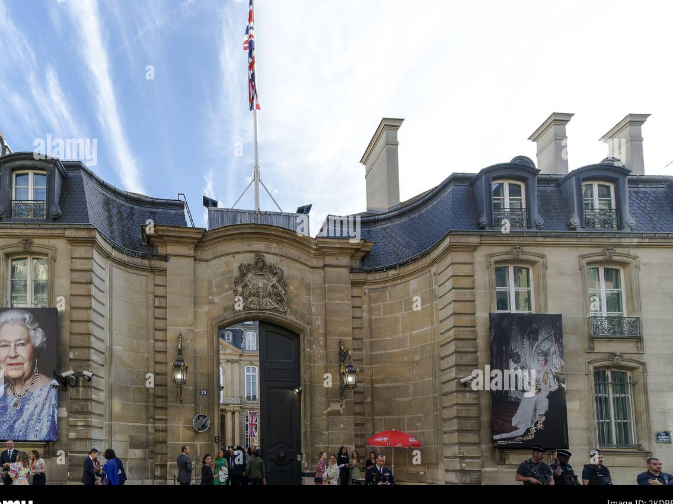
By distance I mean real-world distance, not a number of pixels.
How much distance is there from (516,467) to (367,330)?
630 cm

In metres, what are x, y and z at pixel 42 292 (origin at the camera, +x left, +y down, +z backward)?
(7.69, 1.07, -20.94)

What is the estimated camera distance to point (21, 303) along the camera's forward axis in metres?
20.9

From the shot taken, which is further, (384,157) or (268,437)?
(384,157)

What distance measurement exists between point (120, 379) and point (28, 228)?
185 inches

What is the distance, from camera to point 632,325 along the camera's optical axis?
2247 cm

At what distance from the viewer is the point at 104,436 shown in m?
20.8

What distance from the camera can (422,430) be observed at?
75.1 feet

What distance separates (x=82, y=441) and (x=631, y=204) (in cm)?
1686

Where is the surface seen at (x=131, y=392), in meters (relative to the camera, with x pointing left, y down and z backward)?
(5.65, 3.88, -22.10)

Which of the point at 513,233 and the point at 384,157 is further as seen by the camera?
the point at 384,157

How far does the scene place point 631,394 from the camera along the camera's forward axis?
879 inches

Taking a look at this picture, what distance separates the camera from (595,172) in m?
23.6

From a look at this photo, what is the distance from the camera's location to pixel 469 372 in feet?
70.0

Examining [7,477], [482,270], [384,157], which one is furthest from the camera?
[384,157]

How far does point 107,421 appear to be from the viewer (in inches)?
828

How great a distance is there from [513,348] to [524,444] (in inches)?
98.5

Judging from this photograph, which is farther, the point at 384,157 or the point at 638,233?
the point at 384,157

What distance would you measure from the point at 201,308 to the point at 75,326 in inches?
166

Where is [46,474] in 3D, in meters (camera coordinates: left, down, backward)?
(6.98, 5.35, -19.23)

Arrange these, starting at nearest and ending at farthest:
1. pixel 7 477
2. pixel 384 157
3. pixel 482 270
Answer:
1. pixel 7 477
2. pixel 482 270
3. pixel 384 157

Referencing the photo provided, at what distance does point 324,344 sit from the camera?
24.3 m

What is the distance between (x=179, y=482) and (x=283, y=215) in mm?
9323
